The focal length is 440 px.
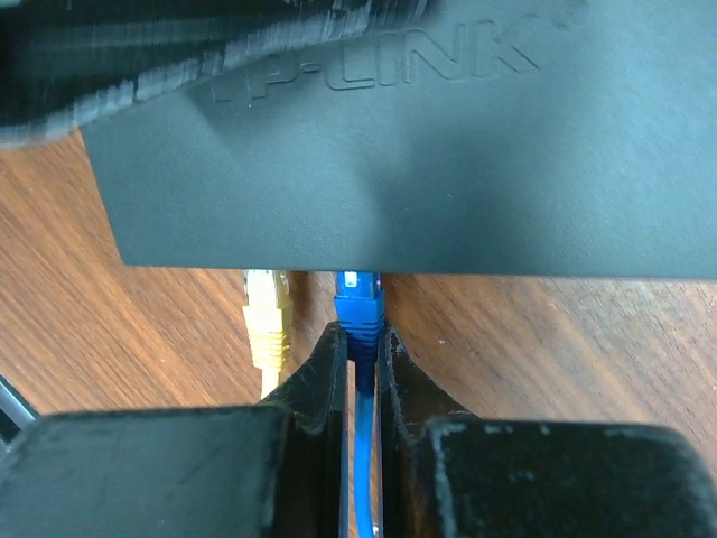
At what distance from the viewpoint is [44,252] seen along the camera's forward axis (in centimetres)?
17.9

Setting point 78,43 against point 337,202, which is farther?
point 337,202

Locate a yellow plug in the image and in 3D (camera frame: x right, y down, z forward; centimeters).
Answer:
(267, 308), at (-3.3, 1.1, 14.3)

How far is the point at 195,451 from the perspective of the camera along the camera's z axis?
3.2cm

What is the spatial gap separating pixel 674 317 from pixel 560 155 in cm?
6.6

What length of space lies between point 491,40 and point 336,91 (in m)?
0.04

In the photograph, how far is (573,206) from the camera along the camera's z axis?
100 mm

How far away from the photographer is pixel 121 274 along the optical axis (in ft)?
0.56

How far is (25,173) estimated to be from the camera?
167 mm

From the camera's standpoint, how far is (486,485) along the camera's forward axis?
0.100 feet

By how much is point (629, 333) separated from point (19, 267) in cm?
23.4

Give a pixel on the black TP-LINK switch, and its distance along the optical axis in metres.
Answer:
(426, 168), 0.104 metres

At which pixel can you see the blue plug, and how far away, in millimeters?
(359,303), 127 millimeters

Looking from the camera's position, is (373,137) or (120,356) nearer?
(373,137)

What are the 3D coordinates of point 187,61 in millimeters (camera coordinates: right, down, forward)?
(-30, -36, 74)

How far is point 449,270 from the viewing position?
112 mm

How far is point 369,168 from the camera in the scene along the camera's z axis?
4.20 inches

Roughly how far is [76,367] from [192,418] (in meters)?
0.21

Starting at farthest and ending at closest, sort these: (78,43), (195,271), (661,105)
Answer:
(195,271), (661,105), (78,43)

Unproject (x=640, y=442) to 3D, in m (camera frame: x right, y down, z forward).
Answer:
(0.020, 0.012, 0.032)
